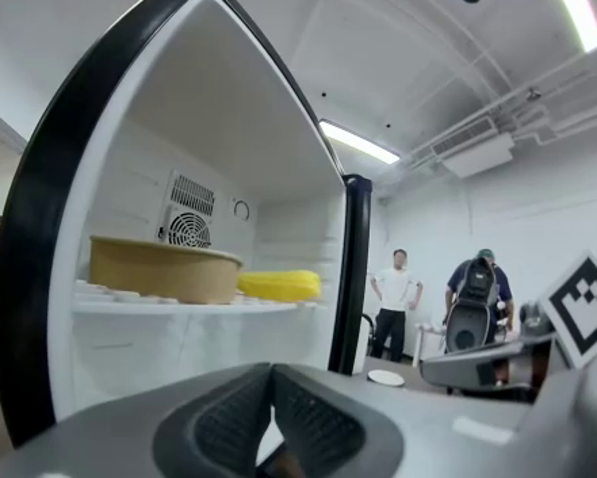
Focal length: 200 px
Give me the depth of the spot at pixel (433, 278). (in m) 3.23 meters
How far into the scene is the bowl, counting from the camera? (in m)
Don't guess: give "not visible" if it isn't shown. 0.15 meters
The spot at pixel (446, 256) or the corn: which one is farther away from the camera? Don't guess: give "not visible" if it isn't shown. The spot at pixel (446, 256)
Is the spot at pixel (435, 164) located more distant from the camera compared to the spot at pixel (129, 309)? Yes
